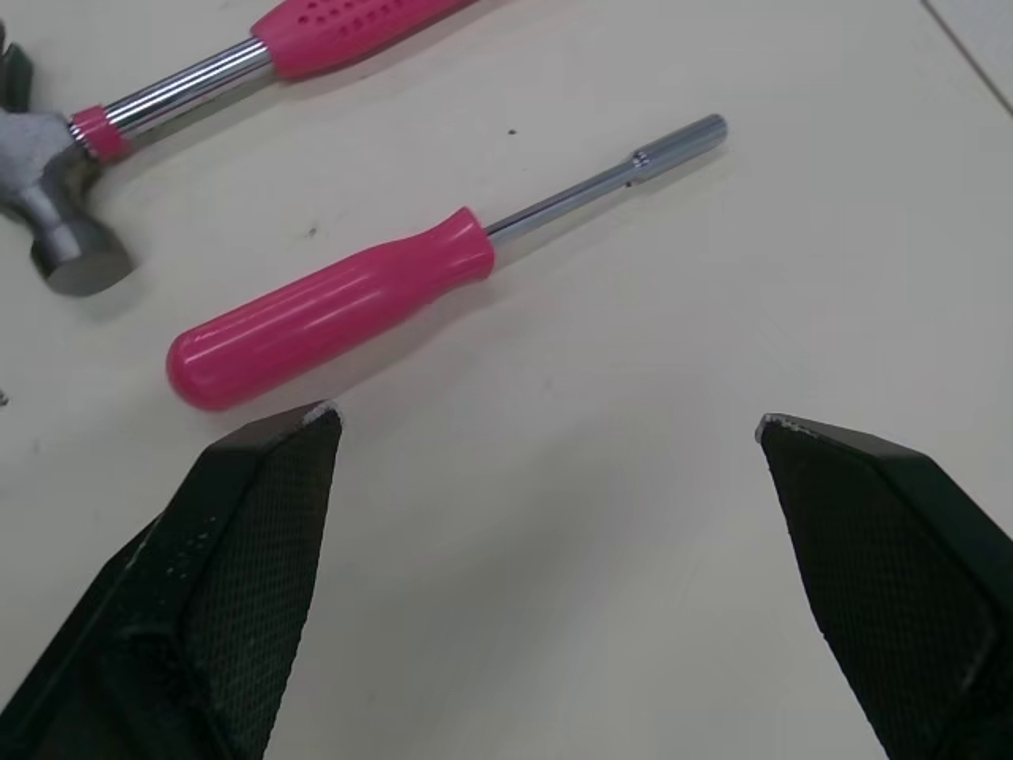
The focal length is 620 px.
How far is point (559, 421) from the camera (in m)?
0.168
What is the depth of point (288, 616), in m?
0.076
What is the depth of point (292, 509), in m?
0.078
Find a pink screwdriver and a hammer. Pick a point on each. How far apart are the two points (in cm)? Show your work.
Pink screwdriver: pixel (250, 349), depth ≈ 14.6 cm
Hammer: pixel (54, 154), depth ≈ 15.1 cm
Difference in the image plane ≈ 7.1 cm
Depth difference = 15.1 − 14.6 = 0.5 cm
Distance = √(difference in the image plane² + depth difference²) = √(7.1² + 0.5²) = 7.1 cm
